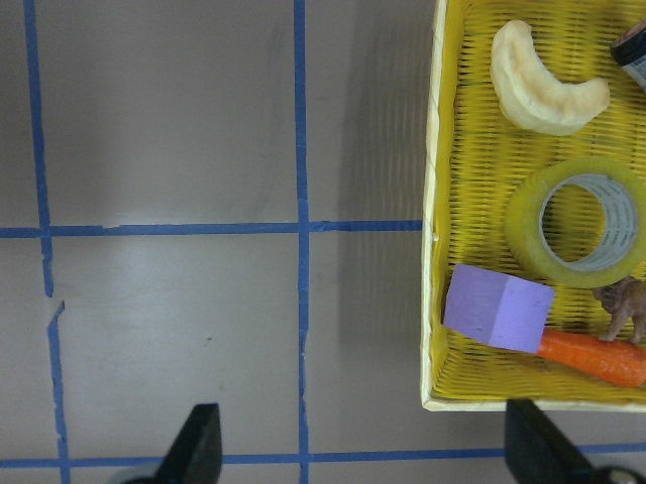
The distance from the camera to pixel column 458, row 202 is 44.1 cm.
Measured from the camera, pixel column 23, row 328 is 45.7 cm away.
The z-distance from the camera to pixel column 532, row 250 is 39.5 cm.
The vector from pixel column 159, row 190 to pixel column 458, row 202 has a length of 28.1 cm.
